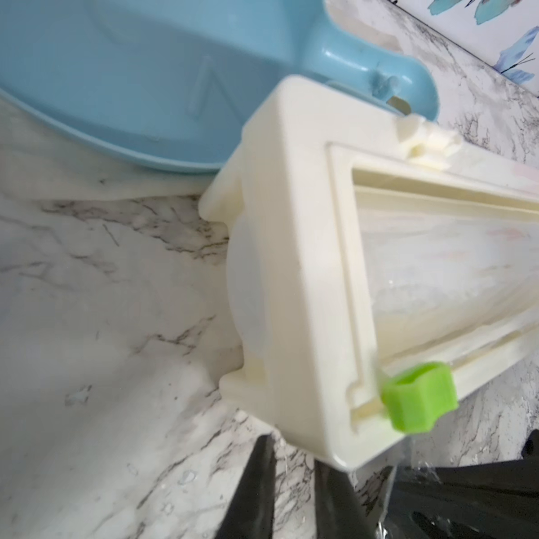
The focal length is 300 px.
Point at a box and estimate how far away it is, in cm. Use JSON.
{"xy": [301, 260], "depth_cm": 7.0}
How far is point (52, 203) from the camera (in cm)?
10.6
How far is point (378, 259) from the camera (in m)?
0.098
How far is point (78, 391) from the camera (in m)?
0.104
